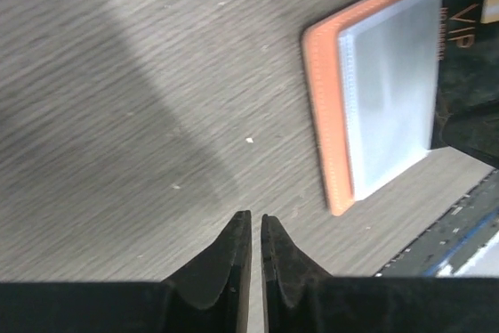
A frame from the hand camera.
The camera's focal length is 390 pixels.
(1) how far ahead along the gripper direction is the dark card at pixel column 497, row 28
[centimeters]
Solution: around 7.7 centimeters
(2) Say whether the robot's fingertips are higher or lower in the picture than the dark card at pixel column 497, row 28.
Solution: lower
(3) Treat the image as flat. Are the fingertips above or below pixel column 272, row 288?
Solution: above
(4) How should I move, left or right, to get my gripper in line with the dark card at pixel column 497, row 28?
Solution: right
